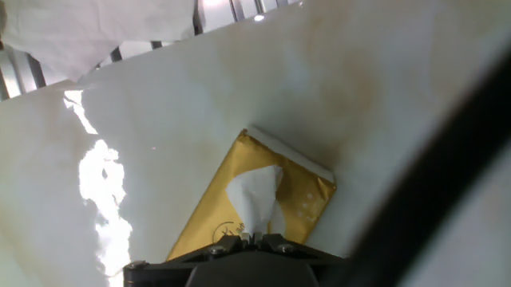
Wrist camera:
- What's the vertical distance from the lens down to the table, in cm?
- ~32.7 cm
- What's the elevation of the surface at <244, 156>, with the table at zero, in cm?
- ~5.5 cm
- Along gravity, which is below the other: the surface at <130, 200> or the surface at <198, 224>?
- The surface at <130, 200>
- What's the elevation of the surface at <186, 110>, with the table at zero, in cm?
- ~0.0 cm
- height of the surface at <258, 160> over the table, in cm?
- ~5.7 cm
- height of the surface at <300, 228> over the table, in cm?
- ~5.4 cm
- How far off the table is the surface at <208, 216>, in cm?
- ~5.6 cm
